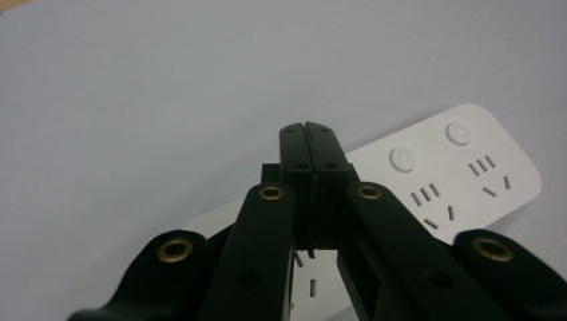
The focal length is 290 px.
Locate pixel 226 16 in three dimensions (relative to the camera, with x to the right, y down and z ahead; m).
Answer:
(-0.049, -0.124, 0.250)

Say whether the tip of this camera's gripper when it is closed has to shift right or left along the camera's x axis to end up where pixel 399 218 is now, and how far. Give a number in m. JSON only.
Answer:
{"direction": "right", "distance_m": 0.021}

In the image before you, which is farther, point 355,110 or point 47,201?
point 355,110

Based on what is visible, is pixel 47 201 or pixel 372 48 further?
pixel 372 48

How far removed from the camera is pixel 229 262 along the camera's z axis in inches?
2.19

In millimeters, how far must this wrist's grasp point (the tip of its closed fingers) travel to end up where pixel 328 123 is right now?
109

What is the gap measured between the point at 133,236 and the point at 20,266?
0.193 feet

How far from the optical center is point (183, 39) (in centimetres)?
23.5

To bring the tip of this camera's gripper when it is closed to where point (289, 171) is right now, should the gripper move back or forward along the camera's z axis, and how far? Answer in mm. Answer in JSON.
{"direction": "back", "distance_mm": 25}

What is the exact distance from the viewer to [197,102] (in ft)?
0.692

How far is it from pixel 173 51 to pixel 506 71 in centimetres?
27.8

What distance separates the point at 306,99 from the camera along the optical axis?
21.9cm

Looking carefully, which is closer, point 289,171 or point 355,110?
point 289,171

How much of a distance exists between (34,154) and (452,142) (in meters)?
0.264

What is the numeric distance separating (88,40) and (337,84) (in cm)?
20.0

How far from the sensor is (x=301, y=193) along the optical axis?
0.275 ft

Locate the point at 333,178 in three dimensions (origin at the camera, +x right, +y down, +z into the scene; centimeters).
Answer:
(1.4, 0.5, 8.2)

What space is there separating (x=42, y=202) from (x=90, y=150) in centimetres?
4.0

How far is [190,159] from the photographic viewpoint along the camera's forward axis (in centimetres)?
19.2

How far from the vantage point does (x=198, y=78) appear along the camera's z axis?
220mm

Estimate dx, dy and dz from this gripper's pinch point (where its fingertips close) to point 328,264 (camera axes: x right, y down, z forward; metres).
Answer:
(0.017, 0.055, 0.035)

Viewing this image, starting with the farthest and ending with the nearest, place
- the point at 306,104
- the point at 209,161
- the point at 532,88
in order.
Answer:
the point at 532,88 > the point at 306,104 > the point at 209,161

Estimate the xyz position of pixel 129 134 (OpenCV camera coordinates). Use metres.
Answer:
(-0.105, -0.018, 0.197)

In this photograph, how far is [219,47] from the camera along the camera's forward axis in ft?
0.768

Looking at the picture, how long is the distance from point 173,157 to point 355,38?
17.9cm

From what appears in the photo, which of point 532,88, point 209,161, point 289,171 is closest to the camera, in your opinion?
point 289,171

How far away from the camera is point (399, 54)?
0.245 metres
